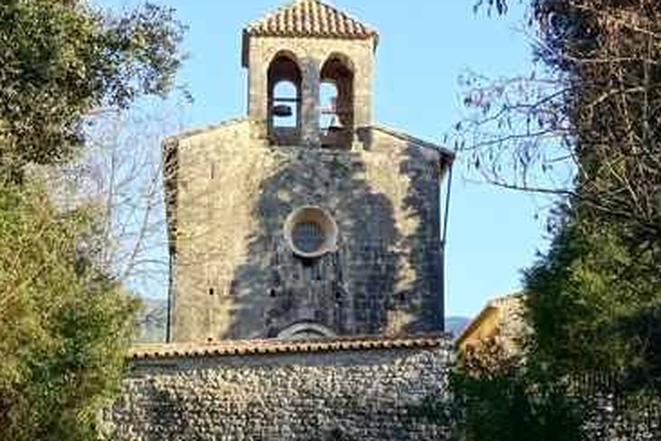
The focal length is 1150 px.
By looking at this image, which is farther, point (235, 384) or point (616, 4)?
point (235, 384)

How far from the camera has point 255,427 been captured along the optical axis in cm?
2179

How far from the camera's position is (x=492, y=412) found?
1092cm

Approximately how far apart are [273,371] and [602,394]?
9635mm

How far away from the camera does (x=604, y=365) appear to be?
49.8ft

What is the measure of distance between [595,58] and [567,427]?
477 centimetres

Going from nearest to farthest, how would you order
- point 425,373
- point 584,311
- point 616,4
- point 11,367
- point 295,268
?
point 616,4, point 11,367, point 584,311, point 425,373, point 295,268

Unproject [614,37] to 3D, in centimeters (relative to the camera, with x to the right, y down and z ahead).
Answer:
(177, -114, 717)

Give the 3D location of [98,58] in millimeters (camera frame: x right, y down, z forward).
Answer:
(-2001, -1394, 9935)

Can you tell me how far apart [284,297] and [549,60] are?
735 inches

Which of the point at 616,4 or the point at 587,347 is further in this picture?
the point at 587,347

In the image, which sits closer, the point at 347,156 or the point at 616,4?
the point at 616,4

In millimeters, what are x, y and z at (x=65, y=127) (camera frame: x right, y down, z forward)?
(-2519, -885, 10967)

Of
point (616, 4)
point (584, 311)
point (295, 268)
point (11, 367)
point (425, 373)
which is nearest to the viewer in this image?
point (616, 4)

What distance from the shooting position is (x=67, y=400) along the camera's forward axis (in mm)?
12112

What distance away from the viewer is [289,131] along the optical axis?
2884cm

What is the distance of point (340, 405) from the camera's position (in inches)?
842

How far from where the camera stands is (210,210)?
1093 inches

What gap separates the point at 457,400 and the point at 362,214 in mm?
16756

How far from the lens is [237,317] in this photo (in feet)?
89.6

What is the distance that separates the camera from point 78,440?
12.5 meters

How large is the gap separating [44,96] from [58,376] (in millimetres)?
3208

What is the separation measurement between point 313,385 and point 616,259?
23.8ft
